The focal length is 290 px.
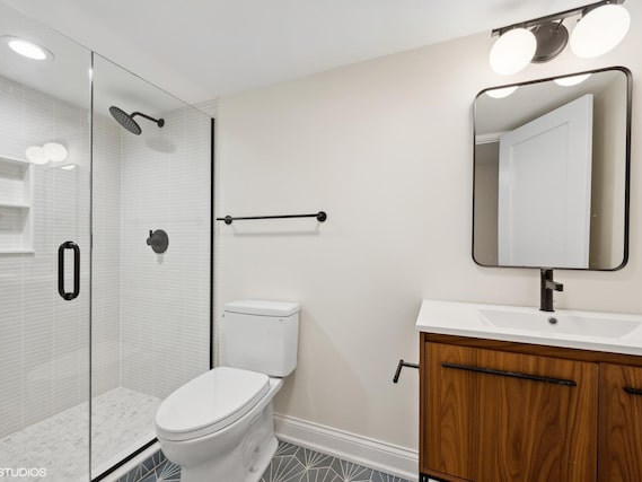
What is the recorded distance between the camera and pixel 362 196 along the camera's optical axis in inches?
60.2

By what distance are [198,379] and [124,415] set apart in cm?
79

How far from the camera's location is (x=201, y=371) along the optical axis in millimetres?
1932

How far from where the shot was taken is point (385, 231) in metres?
1.48

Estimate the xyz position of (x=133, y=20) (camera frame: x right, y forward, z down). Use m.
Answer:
(-0.82, 1.24, -0.96)

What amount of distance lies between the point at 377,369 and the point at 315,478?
585 millimetres

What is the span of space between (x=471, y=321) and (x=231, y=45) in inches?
63.9

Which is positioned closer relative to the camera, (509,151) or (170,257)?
(509,151)

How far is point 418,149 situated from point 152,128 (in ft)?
5.23

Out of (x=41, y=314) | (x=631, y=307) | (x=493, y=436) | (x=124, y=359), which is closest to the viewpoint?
(x=493, y=436)

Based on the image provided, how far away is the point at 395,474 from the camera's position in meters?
1.42

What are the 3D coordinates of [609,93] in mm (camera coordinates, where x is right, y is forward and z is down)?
(1128, 1153, -578)

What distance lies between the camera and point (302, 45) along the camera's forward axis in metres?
1.41

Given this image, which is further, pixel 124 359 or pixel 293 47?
pixel 124 359

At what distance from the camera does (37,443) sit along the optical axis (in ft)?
4.49

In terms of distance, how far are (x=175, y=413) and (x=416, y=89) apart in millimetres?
1798

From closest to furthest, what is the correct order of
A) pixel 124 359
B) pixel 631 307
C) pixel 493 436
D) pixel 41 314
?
pixel 493 436
pixel 631 307
pixel 41 314
pixel 124 359

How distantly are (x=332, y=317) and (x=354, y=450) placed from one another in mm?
692

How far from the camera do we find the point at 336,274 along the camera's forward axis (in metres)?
1.58

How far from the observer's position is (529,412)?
0.90 meters

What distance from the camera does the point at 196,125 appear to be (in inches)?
75.4

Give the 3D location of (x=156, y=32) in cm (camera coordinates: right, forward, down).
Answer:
(-76, 131, -96)

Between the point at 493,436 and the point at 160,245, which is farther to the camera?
the point at 160,245
